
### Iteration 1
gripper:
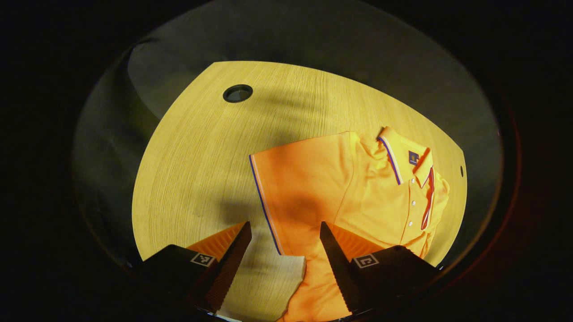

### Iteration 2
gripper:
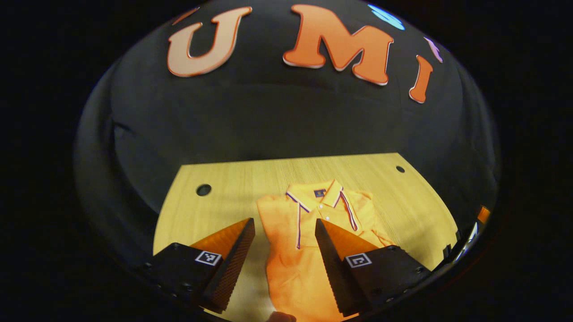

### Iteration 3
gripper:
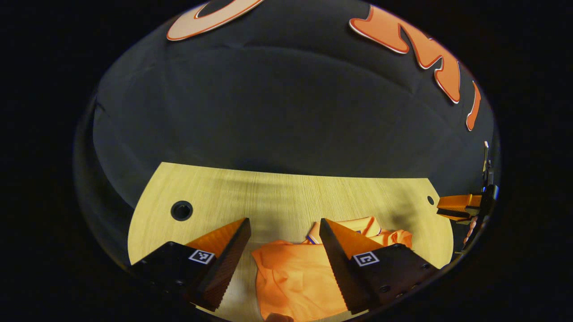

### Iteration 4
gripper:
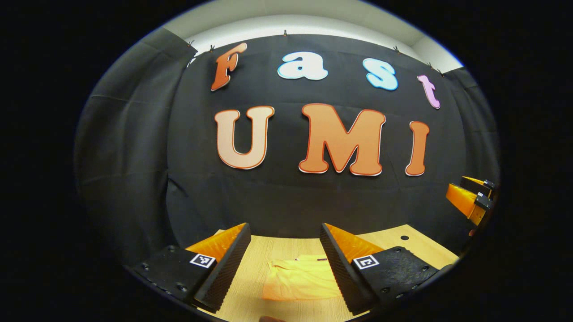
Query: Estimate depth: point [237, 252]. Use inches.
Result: 3.7
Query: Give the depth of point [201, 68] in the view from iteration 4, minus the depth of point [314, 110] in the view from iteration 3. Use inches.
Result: 14.5
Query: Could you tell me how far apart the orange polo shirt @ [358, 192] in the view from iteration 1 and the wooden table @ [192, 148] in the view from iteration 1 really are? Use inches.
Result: 9.9
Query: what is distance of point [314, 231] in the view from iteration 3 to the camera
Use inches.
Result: 9.7
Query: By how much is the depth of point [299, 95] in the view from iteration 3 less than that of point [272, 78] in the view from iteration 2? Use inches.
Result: 4.9
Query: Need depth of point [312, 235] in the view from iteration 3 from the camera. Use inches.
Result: 9.5
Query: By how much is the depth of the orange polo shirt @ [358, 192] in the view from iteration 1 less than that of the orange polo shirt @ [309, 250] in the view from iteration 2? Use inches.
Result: 3.6
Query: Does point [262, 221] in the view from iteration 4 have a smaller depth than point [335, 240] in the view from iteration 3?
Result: no
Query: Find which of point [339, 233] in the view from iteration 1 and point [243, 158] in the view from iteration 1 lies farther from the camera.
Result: point [243, 158] in the view from iteration 1
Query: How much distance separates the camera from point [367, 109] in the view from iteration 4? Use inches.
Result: 21.1
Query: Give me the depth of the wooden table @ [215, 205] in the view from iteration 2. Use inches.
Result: 14.3
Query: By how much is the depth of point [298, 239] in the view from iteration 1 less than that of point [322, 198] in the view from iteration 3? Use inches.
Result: 6.9
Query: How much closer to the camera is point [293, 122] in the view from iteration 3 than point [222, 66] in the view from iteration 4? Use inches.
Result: 13.8
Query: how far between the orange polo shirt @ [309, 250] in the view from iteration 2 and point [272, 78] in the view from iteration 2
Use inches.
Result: 20.2
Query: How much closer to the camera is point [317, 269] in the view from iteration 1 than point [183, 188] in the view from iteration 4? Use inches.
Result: 18.1
